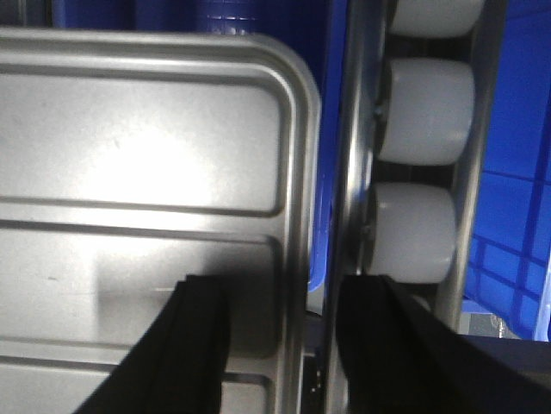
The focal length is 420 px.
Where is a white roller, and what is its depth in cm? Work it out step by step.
Pixel: (431, 107)
Endpoints: (422, 164), (435, 59)
Apparent size = sqrt((435 - 422)^2 + (164 - 59)^2) = 106 px
True size: about 3.0 cm
Distance = focal length * true size / apparent size = 420 * 3.0 / 106 = 11.9 cm
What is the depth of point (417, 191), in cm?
12.9
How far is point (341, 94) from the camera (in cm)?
13.2
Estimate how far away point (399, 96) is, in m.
0.122
